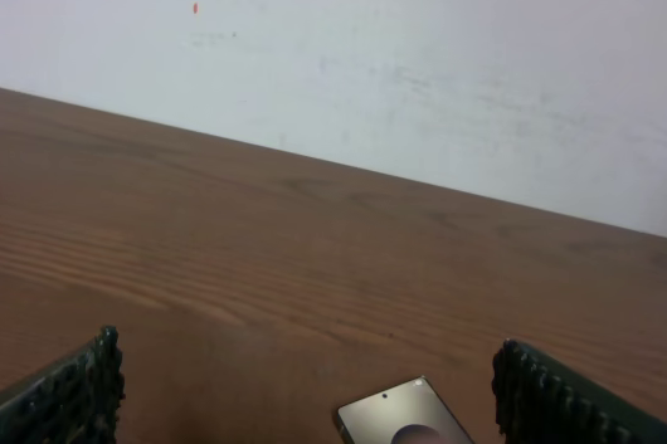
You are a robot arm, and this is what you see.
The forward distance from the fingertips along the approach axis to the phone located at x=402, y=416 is 4.4 inches.
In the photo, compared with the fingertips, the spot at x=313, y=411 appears lower.
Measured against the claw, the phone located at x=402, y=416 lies right.
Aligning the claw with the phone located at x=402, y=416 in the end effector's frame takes 2.1 inches to the right and 6.4 inches down.
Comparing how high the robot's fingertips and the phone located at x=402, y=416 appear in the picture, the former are higher.
